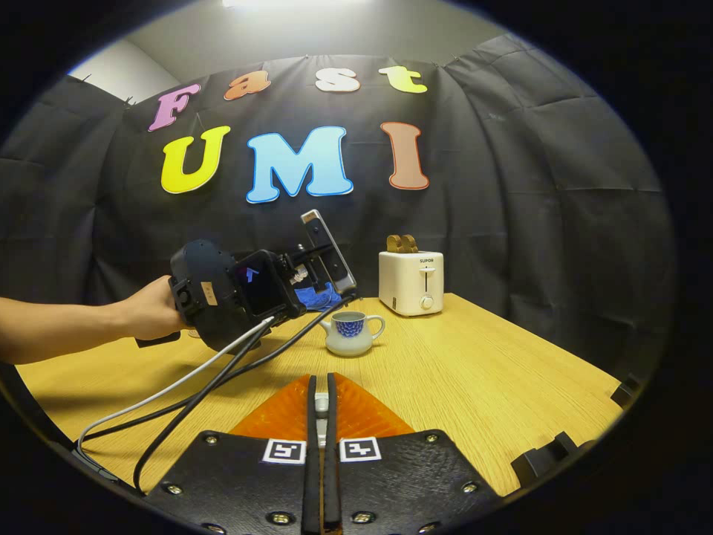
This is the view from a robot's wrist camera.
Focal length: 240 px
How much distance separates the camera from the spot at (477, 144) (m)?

0.694 metres

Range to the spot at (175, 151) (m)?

0.611 metres

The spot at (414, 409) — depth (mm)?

216 millimetres

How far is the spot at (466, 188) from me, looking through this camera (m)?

0.741 metres

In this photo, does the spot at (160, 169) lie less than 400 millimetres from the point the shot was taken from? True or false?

false

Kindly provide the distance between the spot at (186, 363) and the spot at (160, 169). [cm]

83.5 centimetres

